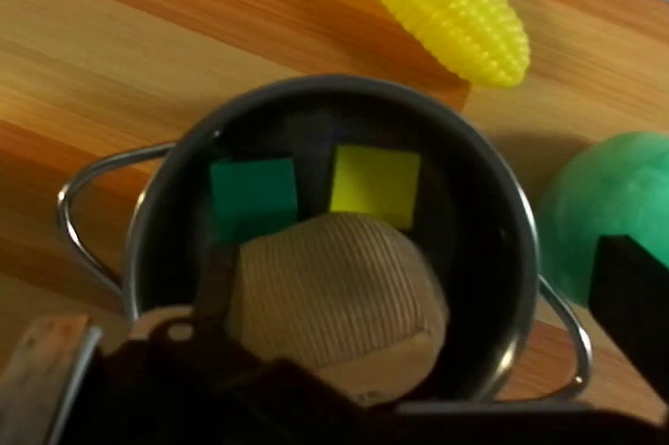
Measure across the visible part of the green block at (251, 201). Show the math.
Real span ≈ 3.0 cm
Opposite edges: (209, 203), (297, 199)
Apparent span = √((297 − 209)² + (203 − 199)²) = 88 px
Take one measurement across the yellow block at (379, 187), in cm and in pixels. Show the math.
Real span ≈ 3.0 cm
Opposite edges: (333, 181), (417, 193)
Apparent span = √((417 − 333)² + (193 − 181)²) = 85 px
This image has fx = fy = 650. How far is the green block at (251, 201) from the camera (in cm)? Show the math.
Distance from the camera = focal length × real span / apparent span = 650 × 3.0 / 88 = 22.2 cm
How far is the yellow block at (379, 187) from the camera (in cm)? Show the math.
Distance from the camera = focal length × real span / apparent span = 650 × 3.0 / 85 = 22.9 cm
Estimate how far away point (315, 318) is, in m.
0.190
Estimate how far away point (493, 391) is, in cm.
21.3
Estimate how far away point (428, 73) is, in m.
0.269
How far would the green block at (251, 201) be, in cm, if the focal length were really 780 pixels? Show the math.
Distance from the camera = focal length × real span / apparent span = 780 × 3.0 / 88 = 26.6 cm
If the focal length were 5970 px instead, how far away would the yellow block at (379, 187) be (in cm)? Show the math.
Distance from the camera = focal length × real span / apparent span = 5970 × 3.0 / 85 = 210.7 cm
